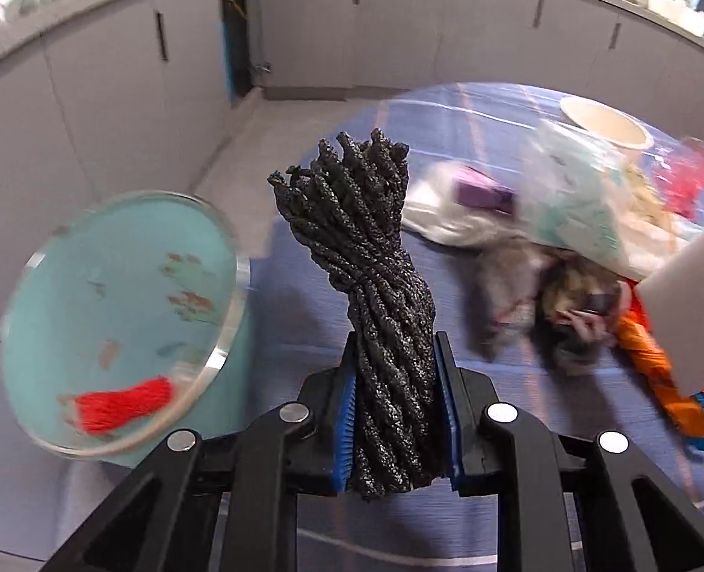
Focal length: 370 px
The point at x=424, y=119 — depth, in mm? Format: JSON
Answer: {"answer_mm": 318}
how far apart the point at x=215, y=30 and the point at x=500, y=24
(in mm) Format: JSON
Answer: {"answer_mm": 1203}
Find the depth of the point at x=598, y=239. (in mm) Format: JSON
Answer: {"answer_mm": 147}
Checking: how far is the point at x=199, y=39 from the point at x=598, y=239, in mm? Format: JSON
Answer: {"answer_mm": 1251}
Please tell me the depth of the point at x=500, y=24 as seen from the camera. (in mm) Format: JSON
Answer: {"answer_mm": 1246}
